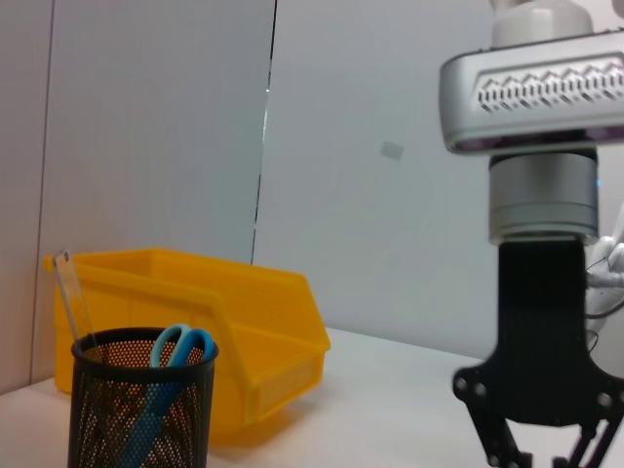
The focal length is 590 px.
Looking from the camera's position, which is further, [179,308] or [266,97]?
[266,97]

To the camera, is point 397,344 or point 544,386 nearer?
point 544,386

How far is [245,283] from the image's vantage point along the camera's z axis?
1.923 feet

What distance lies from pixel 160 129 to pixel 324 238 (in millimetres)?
308

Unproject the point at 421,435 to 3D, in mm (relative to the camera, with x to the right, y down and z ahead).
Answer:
(103, 176, 528)

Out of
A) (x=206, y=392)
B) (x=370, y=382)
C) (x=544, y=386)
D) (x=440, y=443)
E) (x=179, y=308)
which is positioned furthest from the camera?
(x=370, y=382)

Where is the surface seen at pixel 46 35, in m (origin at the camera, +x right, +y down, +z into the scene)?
(-0.227, -0.176, 0.525)

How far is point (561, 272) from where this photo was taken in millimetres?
293

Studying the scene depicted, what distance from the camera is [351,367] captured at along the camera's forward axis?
0.703 meters

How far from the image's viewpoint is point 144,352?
0.398 metres

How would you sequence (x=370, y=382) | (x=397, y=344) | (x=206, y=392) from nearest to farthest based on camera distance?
(x=206, y=392)
(x=370, y=382)
(x=397, y=344)

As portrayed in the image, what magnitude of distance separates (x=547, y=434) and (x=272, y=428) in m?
0.260

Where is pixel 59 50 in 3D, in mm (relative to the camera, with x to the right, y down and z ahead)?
(-221, -168, 541)

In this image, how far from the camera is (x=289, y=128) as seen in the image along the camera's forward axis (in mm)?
899

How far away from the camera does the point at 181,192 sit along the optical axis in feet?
2.420

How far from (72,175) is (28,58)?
111mm

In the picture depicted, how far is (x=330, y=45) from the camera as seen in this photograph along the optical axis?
0.870 metres

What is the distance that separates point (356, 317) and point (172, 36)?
0.457 m

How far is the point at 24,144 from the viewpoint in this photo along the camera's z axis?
1.699ft

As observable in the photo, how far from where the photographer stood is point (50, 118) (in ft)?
1.773

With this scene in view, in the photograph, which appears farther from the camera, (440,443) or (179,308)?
(440,443)

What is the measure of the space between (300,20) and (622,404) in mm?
736

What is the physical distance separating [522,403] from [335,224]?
0.591 m
